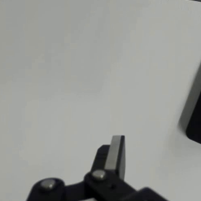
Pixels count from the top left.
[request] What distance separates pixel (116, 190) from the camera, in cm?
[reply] around 11 centimetres
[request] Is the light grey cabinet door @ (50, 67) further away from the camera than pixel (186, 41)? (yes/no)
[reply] yes
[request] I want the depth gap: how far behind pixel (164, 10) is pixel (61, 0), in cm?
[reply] around 8 centimetres
